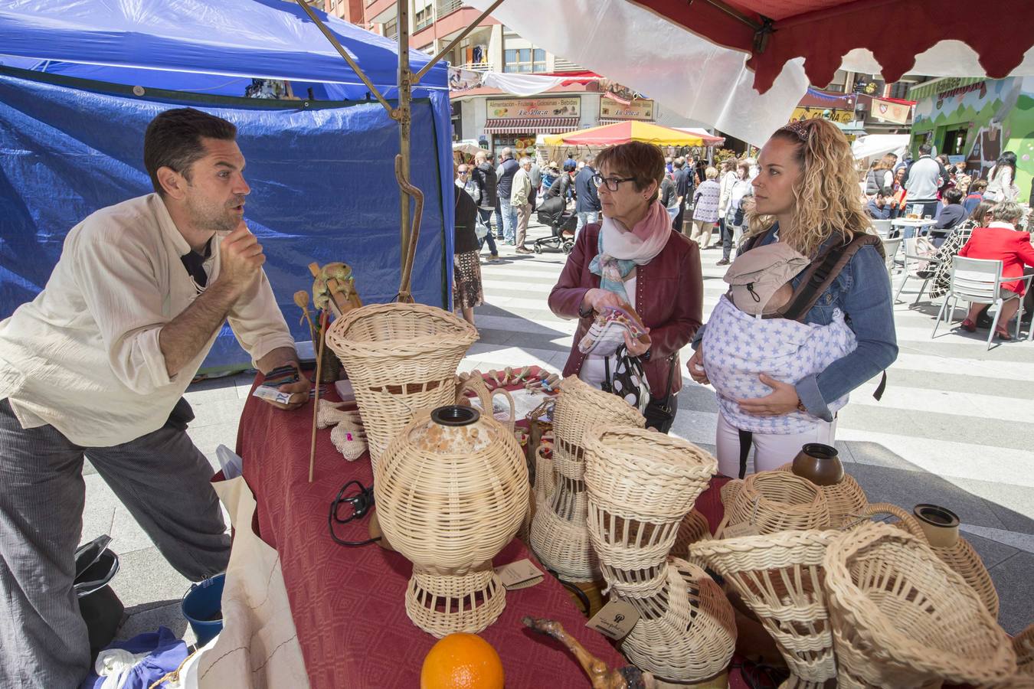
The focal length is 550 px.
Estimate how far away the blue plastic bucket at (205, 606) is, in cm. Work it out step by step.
Opposite edges: (204, 580), (200, 647)
Real size ≈ 23.0 cm
Apparent size = √((204 − 200)² + (647 − 580)²) = 67 px
Distance = focal length × real size ÷ apparent size = 550 × 23.0 ÷ 67 = 188.8 cm
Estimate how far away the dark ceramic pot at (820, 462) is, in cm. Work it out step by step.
Opposite edges: (791, 465), (842, 465)
Real size ≈ 10.5 cm
Apparent size = 842 − 791 = 51 px
Distance = focal length × real size ÷ apparent size = 550 × 10.5 ÷ 51 = 113.2 cm
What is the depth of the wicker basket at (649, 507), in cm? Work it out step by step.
Opposite edges: (649, 430), (649, 588)
Real size ≈ 23.7 cm
Apparent size = 588 − 430 = 158 px
Distance = focal length × real size ÷ apparent size = 550 × 23.7 ÷ 158 = 82.5 cm
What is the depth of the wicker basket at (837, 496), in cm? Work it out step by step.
Opposite edges: (786, 463), (843, 528)
Real size ≈ 17.1 cm
Apparent size = √((843 − 786)² + (528 − 463)²) = 86 px
Distance = focal length × real size ÷ apparent size = 550 × 17.1 ÷ 86 = 109.4 cm
